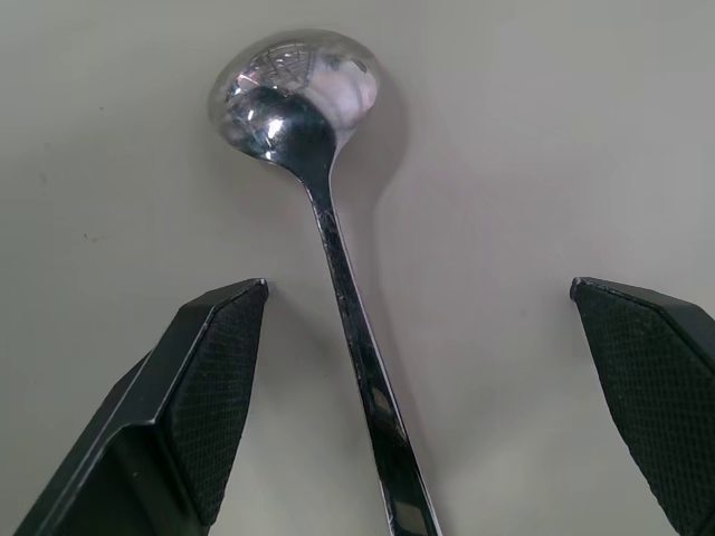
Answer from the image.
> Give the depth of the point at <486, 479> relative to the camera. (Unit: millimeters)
It's about 93 millimeters away.
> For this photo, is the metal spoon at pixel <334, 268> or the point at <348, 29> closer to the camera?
The nearer one is the metal spoon at pixel <334, 268>.
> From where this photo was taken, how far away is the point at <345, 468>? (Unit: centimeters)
About 9.4 centimeters from the camera.
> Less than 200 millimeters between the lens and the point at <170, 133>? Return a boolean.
true
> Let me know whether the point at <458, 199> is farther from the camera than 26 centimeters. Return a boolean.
false
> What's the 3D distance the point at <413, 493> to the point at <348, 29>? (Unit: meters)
Looks like 0.116 meters.
